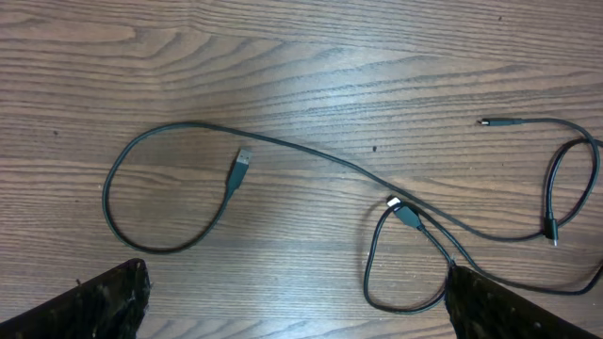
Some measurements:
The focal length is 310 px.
so is the small connector @ (493, 121) left of the tool tip or what
Reply YES or NO.
NO

Camera-to-small connector @ (493, 121) range? Roughly is fine. Spell it out.
thirty-one centimetres

